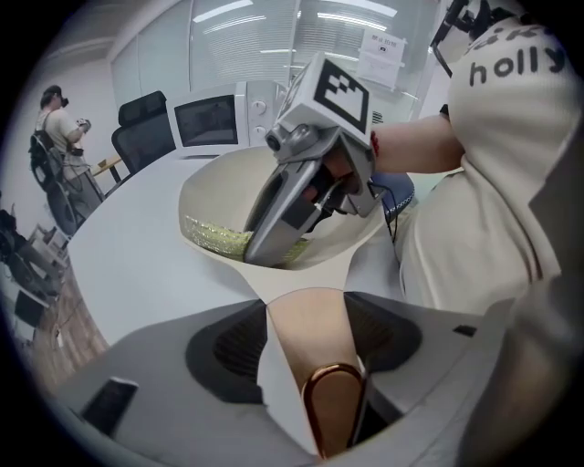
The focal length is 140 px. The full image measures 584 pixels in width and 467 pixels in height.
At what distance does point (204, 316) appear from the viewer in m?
0.066

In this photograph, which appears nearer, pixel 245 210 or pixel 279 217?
pixel 279 217

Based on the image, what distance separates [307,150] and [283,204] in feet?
0.144

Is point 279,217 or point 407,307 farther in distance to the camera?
point 279,217

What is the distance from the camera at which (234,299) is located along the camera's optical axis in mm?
167

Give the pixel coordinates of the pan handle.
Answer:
(319, 365)

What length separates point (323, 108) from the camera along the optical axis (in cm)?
7.0

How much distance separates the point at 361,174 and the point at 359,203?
0.049 meters

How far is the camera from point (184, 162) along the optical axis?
42.7cm

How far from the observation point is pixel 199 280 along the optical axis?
0.176m

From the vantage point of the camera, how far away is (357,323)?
8.7 cm

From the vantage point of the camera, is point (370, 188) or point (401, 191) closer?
point (370, 188)

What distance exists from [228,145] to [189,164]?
0.596 ft

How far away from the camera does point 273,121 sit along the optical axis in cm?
35.4

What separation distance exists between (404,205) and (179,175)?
72.4 centimetres

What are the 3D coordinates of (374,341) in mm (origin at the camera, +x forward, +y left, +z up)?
(65, -46, -70)

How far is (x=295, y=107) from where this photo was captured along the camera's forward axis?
0.070 m

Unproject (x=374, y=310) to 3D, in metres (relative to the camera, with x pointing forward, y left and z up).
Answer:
(0.071, -0.045, -0.049)
